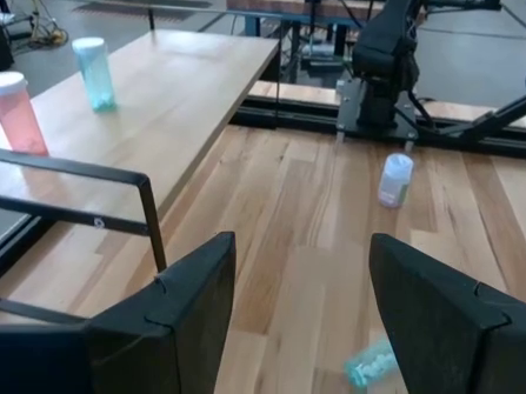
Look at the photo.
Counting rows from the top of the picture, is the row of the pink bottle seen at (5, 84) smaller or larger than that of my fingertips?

smaller

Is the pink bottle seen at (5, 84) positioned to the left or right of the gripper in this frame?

left

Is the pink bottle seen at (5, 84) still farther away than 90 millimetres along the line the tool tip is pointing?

yes

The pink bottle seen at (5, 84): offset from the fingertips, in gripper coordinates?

left 191 millimetres; up 33 millimetres; forward 162 millimetres

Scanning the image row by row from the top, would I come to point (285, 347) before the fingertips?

no

